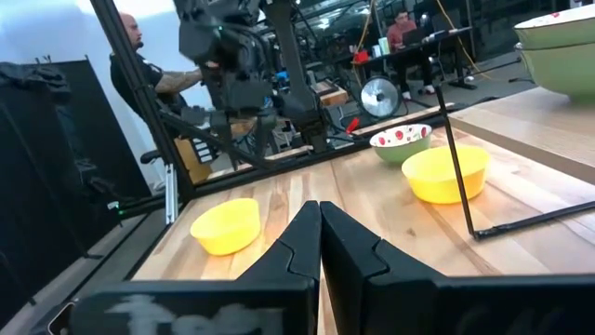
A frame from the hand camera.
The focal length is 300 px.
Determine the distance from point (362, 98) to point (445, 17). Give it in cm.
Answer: 150.8
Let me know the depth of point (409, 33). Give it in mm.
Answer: 3886
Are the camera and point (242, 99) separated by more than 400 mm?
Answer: yes
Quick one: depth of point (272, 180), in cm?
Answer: 73.9
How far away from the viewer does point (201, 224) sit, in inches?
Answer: 20.5
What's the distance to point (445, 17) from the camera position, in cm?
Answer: 392.5
